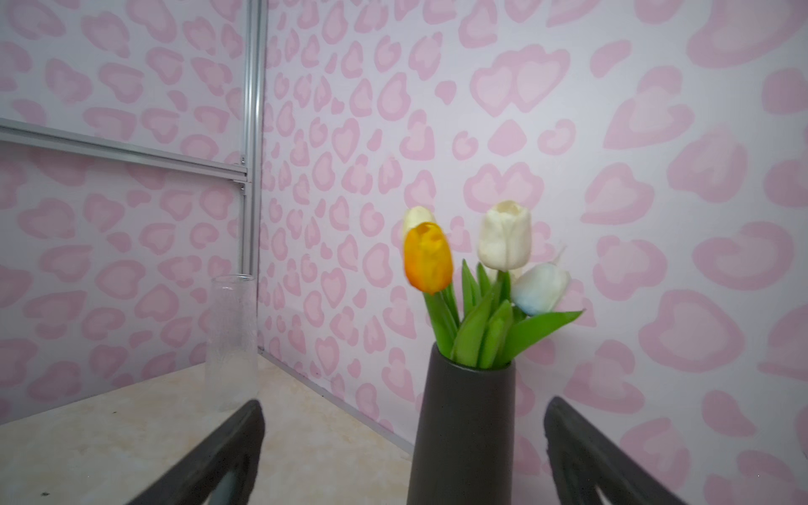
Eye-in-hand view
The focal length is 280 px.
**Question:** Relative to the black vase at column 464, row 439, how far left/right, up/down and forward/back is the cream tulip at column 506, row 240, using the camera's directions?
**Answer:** right: 1.9 cm / up: 14.2 cm / back: 3.8 cm

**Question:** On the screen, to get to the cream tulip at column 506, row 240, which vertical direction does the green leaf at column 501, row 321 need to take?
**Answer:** up

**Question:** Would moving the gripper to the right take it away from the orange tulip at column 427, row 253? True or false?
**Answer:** false

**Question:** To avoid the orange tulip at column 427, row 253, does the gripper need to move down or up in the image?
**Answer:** down

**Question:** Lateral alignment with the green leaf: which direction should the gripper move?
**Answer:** right

